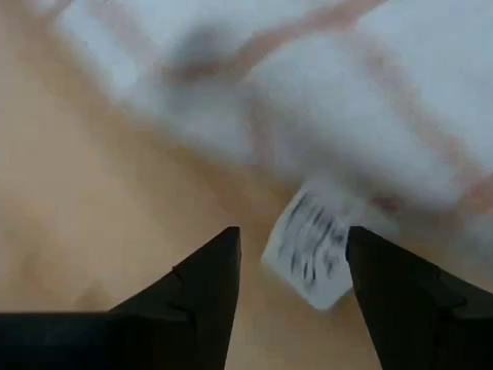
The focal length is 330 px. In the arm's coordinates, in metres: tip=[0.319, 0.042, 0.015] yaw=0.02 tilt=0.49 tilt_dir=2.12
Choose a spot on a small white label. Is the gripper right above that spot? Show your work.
Small white label: pixel (310, 247)
Where the gripper would land: (307, 238)
Error right in the picture ≈ 0.002 m
Error up in the picture ≈ -0.004 m
Picture right, in the arm's axes = (cos(yaw), sin(yaw)) = (cos(0.02), sin(0.02)) = (1.000, 0.020)
Picture up, in the arm's axes = (-sin(yaw), cos(yaw)) = (-0.020, 1.000)
Move = error right × picture right + error up × picture up = 0.002 × (1.000, 0.020) + (-0.004) × (-0.020, 1.000) = (0.002, -0.004) m
Target = tip + move = (0.319, 0.042) + (0.002, -0.004) = (0.321, 0.038) m
Length of the move = √(0.002² + (-0.004)²) = 0.004 m
Lined up (within 0.02 m)? 0.004 < 0.02, so yes
